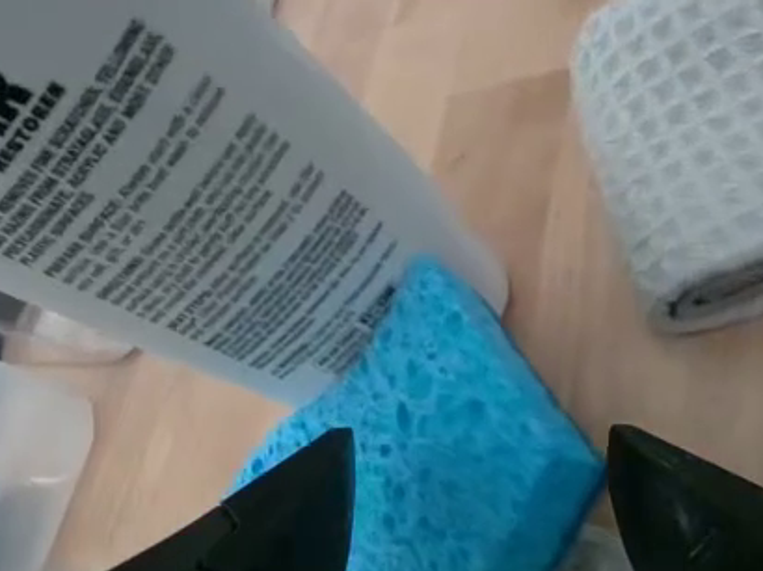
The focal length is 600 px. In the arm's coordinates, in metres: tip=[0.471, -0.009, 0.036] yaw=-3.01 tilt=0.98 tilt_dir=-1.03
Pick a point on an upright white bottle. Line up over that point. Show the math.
Upright white bottle: pixel (155, 205)
Going straight down, the gripper lands at: (499, 461)
Gap right in the image ≈ -0.031 m
Gap up in the image ≈ 0.030 m
Image right, in the arm's axes = (cos(yaw), sin(yaw)) = (cos(-3.01), sin(-3.01)) = (-0.991, -0.131)
Image up, in the arm's axes = (-sin(yaw), cos(yaw)) = (0.131, -0.991)
Move = gap right * image right + gap up * image up = -0.031 * (-0.991, -0.131) + 0.030 * (0.131, -0.991) = (0.035, -0.026) m
Goal = tip + move = (0.471, -0.009) + (0.035, -0.026) = (0.506, -0.035) m
Distance to move = sqrt(0.035^2 + (-0.026)^2) = 0.044 m
Lined up to begin with (within 0.02 m)? 0.044 >= 0.02, so no
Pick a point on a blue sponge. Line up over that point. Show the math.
Blue sponge: pixel (434, 464)
Going straight down, the gripper lands at: (499, 461)
Gap right in the image ≈ -0.015 m
Gap up in the image ≈ 0.002 m
Image right, in the arm's axes = (cos(yaw), sin(yaw)) = (cos(-3.01), sin(-3.01)) = (-0.991, -0.131)
Image up, in the arm's axes = (-sin(yaw), cos(yaw)) = (0.131, -0.991)
Move = gap right * image right + gap up * image up = -0.015 * (-0.991, -0.131) + 0.002 * (0.131, -0.991) = (0.015, 0.000) m
Goal = tip + move = (0.471, -0.009) + (0.015, 0.000) = (0.486, -0.009) m
Distance to move = sqrt(0.015^2 + 0.000^2) = 0.015 m
Lined up to begin with (within 0.02 m)? 0.015 < 0.02, so yes
